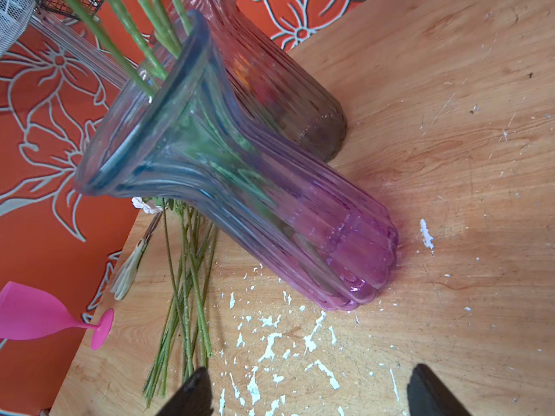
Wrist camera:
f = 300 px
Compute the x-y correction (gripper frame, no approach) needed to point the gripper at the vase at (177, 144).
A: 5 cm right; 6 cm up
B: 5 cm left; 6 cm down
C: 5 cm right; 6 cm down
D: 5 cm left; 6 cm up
D

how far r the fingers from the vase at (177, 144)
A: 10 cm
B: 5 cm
A

